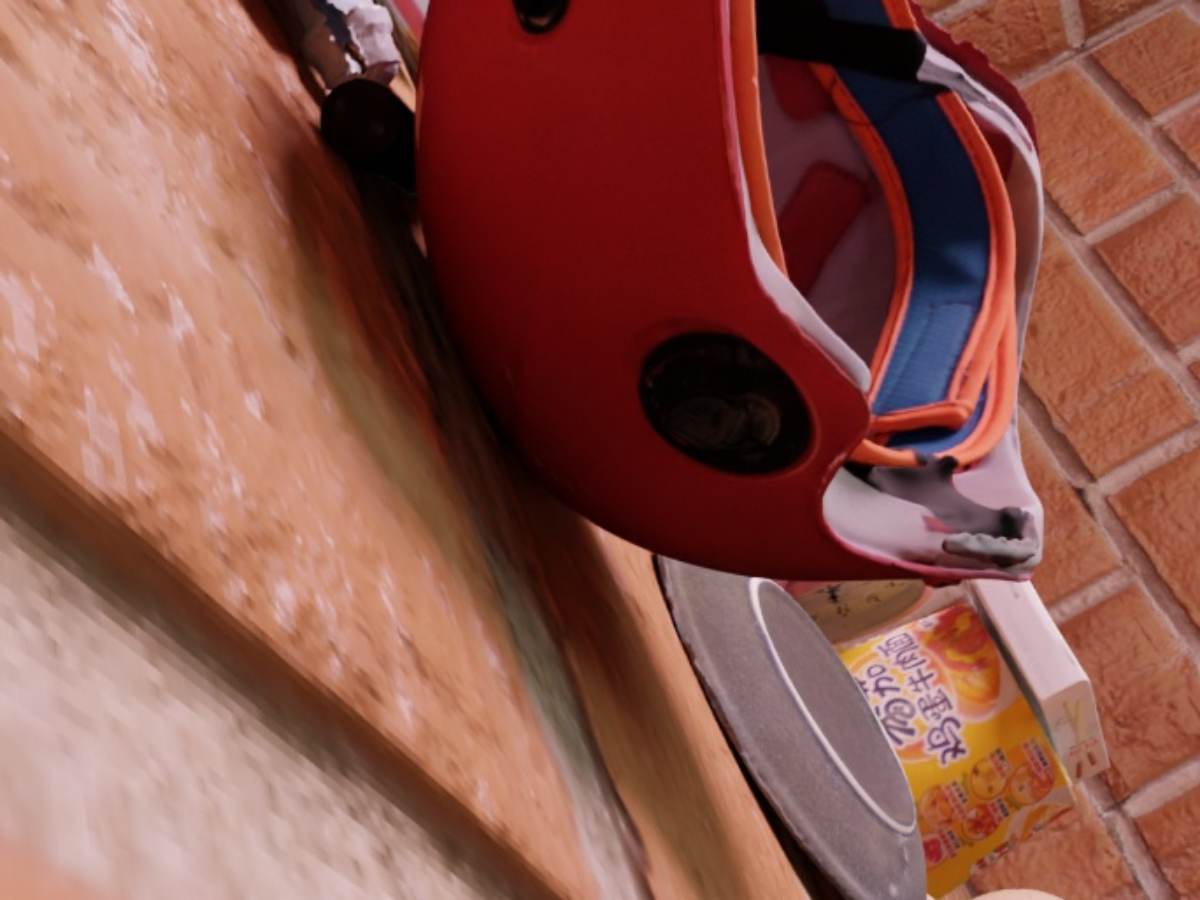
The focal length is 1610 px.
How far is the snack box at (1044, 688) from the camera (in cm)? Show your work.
Opposite edges: (995, 580), (1102, 771)
Actual size ≈ 10.8 cm
Size in the image = sqrt((1102 - 995)^2 + (771 - 580)^2) = 219 px
Depth = focal length * actual size / size in the image = 1610 * 10.8 / 219 = 79.4 cm
